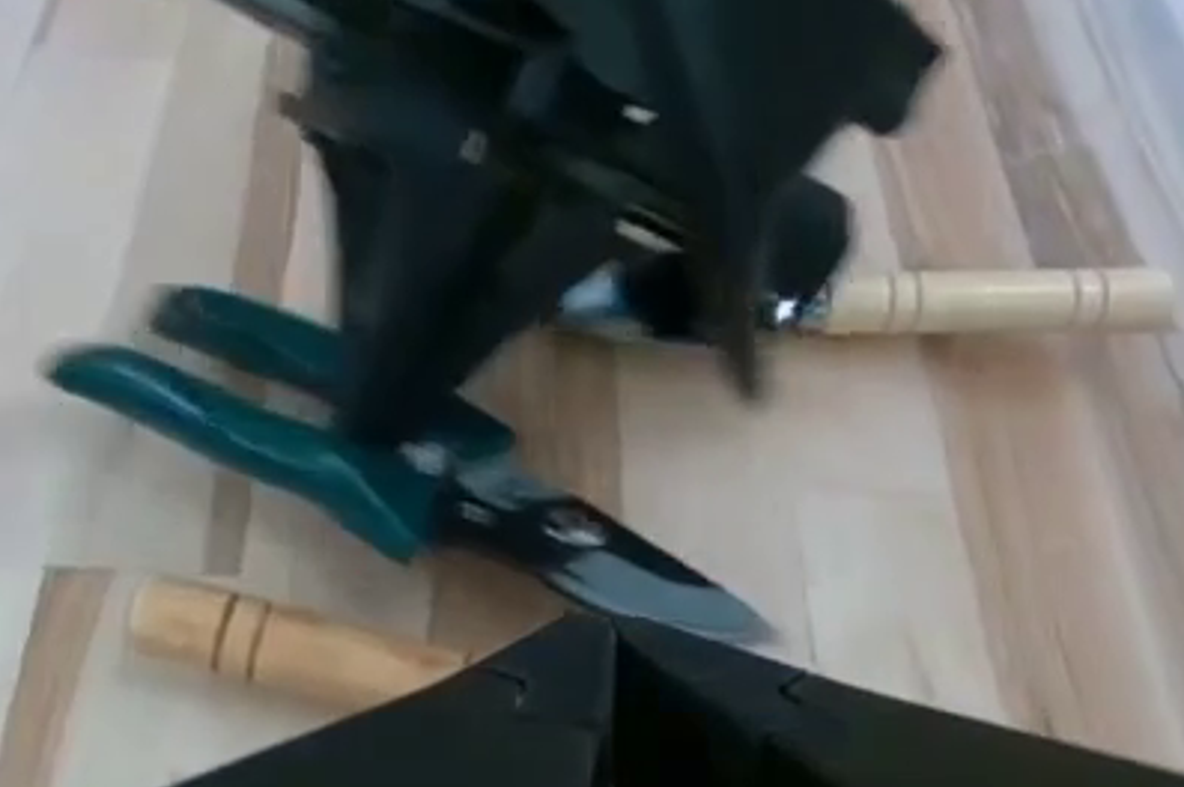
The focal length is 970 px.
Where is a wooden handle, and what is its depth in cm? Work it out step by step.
Position in the image: (266, 645)
Opposite edges: (285, 689), (305, 611)
Span in pixels = sqrt((305 - 285)^2 + (689 - 611)^2) = 81 px
True span ≈ 1.6 cm
Depth = focal length * true span / span in pixels = 970 * 1.6 / 81 = 19.2 cm
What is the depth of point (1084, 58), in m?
0.343
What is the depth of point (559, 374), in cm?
25.6
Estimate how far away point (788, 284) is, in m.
0.233
